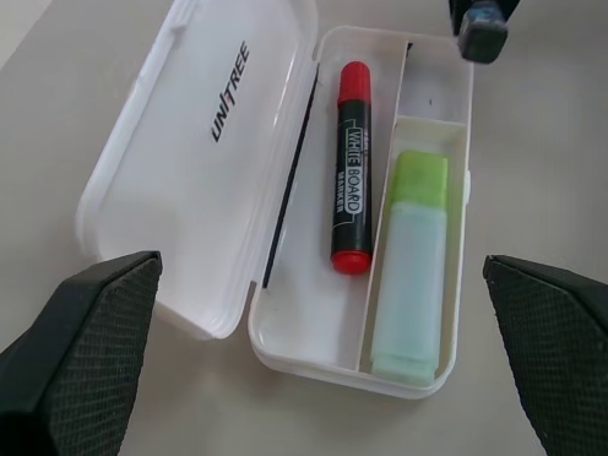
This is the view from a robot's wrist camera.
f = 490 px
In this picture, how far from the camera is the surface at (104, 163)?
5.4 inches.
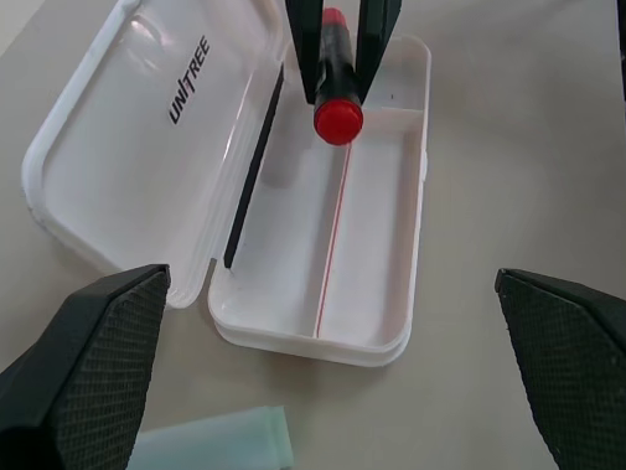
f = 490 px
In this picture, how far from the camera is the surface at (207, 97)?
9.0 inches.
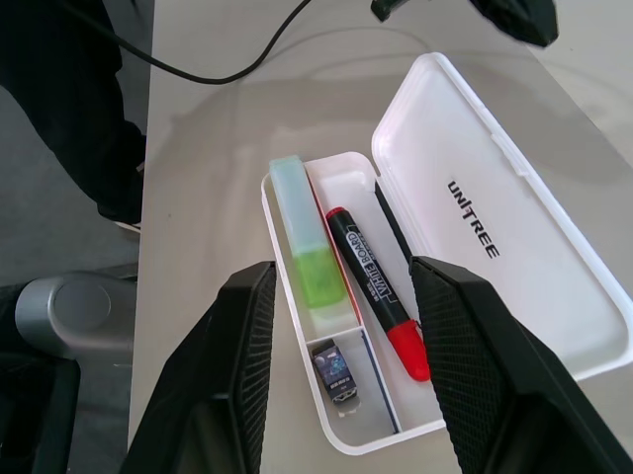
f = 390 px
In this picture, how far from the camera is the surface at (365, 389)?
8.9 inches.
